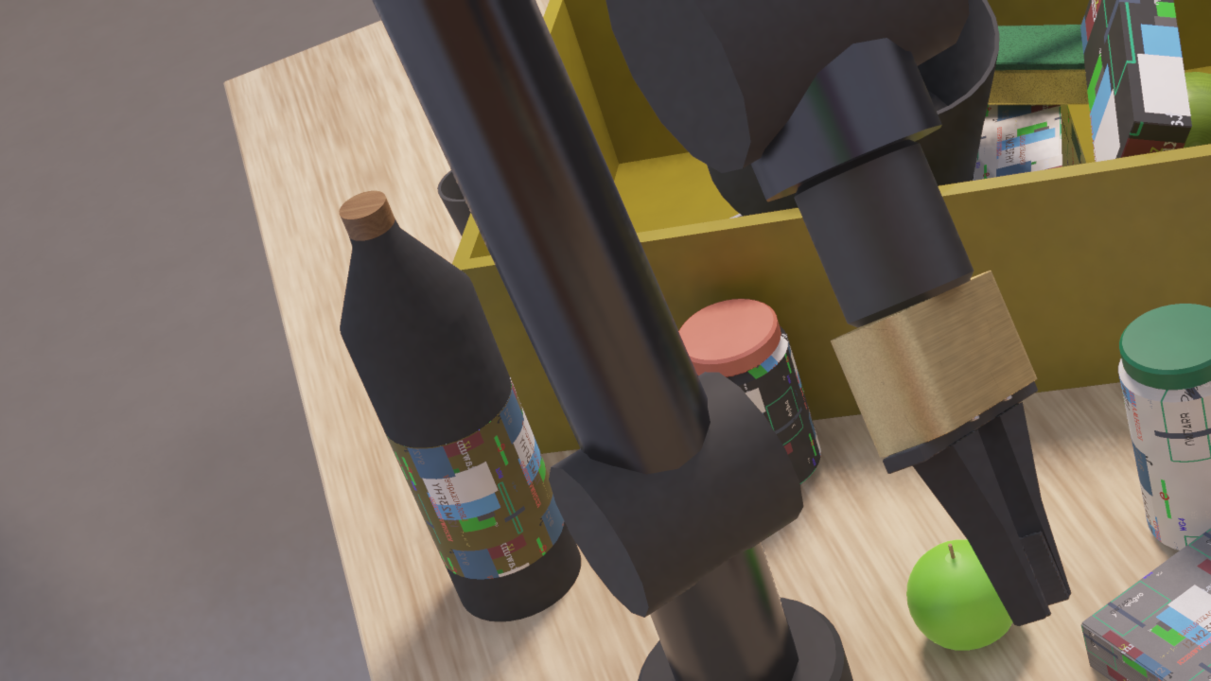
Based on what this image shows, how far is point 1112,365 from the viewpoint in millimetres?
1400

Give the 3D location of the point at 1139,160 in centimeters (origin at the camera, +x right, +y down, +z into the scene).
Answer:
(33.5, -11.3, 130.7)

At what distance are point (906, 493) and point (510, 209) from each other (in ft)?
1.438

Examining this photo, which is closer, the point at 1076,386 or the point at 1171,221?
the point at 1171,221

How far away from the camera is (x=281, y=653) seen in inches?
94.65

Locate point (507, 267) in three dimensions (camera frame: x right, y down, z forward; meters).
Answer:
(-0.051, -0.038, 1.085)

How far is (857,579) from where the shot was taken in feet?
4.358

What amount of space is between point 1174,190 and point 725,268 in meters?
0.296

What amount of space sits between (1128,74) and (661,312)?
0.415 metres

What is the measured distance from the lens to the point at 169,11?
404.9 centimetres

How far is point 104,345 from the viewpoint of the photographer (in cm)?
308.7

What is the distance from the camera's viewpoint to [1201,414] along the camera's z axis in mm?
1189

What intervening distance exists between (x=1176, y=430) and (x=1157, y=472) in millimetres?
40

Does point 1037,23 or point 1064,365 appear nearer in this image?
point 1064,365

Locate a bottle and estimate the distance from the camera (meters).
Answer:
(452, 419), 1.296 meters

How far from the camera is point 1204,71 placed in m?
1.678

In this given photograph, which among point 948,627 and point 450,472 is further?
point 450,472

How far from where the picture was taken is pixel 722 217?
67.41 inches
